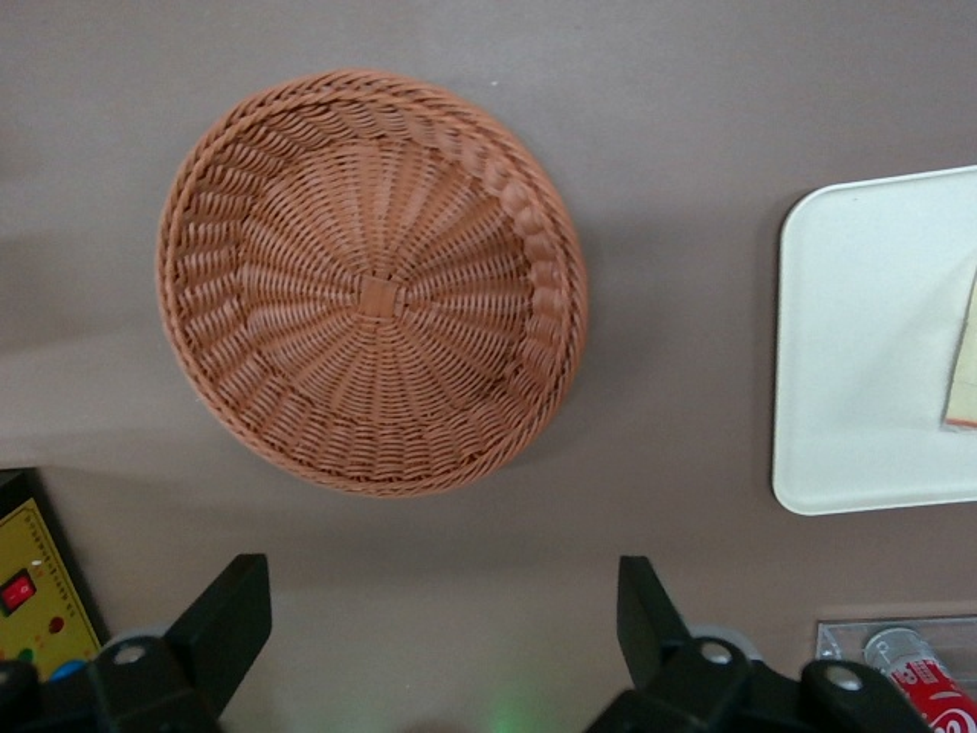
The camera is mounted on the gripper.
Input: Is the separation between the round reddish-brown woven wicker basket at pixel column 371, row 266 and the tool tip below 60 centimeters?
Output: yes
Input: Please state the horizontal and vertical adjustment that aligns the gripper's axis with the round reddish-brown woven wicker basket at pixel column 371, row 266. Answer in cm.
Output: 7.4 centimeters left, 8.5 centimeters up
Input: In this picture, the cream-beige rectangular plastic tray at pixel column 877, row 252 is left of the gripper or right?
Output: right
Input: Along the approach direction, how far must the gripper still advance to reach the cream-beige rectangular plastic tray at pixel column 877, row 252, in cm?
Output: 27.2 centimeters
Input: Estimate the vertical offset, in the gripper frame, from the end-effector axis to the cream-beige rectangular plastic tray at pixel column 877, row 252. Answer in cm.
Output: 9.5 centimeters up
